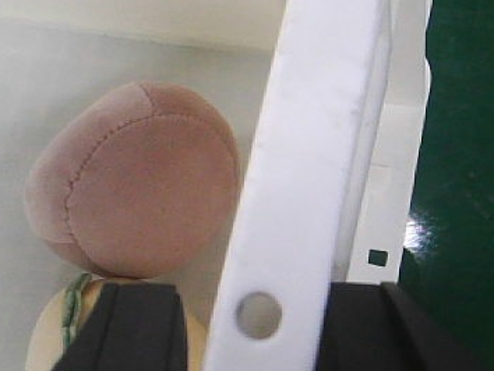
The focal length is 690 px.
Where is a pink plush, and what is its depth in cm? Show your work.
Location: (134, 184)
Endpoints: (64, 257), (213, 108)
Size in the image = sqrt((213 - 64)^2 + (257 - 108)^2) = 211 px
Real size ≈ 9.0 cm
Distance from the camera = focal length * real size / size in the image = 690 * 9.0 / 211 = 29.4 cm
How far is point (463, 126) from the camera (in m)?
0.414
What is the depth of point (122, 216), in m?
0.282
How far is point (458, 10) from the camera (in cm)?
45.2
